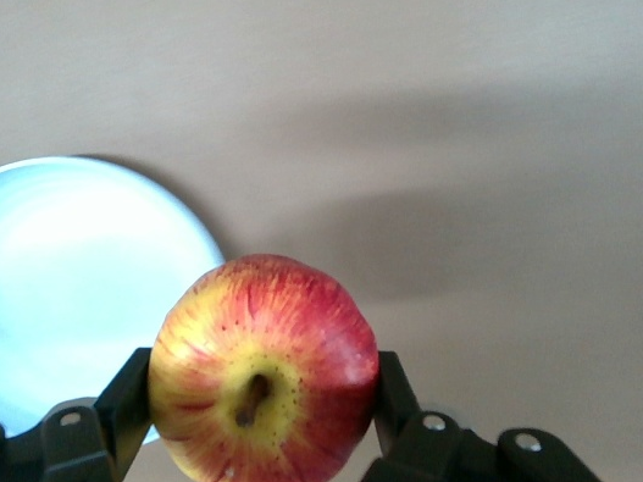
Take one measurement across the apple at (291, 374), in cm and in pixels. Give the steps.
Physical span ≈ 6.5 cm
Edges: (149, 374), (377, 374)
Apparent span = 377 − 149 = 228 px
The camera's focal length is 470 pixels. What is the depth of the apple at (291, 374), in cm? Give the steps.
Distance = focal length × physical span / apparent span = 470 × 6.5 / 228 = 13.4 cm
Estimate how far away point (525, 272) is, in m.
0.316
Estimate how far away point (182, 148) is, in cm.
29.5
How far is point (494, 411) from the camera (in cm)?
33.8
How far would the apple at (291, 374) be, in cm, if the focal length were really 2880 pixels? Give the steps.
Distance = focal length × physical span / apparent span = 2880 × 6.5 / 228 = 82.1 cm
